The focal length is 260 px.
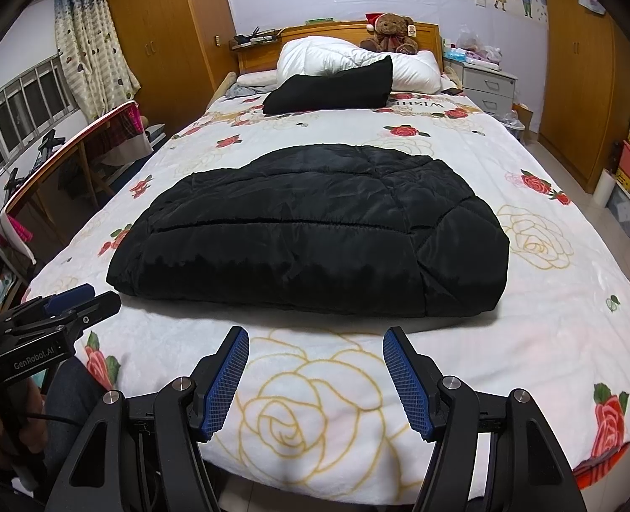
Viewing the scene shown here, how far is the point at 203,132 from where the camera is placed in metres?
0.99

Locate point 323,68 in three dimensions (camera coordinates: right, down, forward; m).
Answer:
(0.043, -0.909, 1.012)

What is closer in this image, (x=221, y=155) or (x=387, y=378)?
(x=387, y=378)

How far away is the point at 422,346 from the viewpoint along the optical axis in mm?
201

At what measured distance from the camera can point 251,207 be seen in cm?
23.9

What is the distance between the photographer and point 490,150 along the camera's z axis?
0.56 m

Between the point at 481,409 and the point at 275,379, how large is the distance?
0.17m

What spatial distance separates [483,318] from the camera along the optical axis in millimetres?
210

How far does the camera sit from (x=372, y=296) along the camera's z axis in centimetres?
20.8

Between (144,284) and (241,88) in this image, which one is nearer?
(144,284)

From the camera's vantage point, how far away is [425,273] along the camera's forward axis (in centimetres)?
19.9

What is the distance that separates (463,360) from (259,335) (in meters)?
0.19

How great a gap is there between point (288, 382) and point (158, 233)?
231 millimetres

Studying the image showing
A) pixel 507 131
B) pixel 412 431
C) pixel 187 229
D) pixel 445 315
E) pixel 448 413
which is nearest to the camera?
pixel 448 413

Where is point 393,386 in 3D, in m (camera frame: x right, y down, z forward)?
(0.062, 0.103, 0.179)

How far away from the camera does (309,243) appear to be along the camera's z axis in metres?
0.21

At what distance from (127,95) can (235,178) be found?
6.236ft

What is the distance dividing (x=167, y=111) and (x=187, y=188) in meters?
1.64

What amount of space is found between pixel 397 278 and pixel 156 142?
176.0 centimetres

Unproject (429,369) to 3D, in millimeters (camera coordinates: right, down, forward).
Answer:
(42, 41, 81)

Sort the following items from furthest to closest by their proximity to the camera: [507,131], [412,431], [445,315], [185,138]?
[185,138] → [507,131] → [445,315] → [412,431]

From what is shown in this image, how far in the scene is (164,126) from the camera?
1455 mm
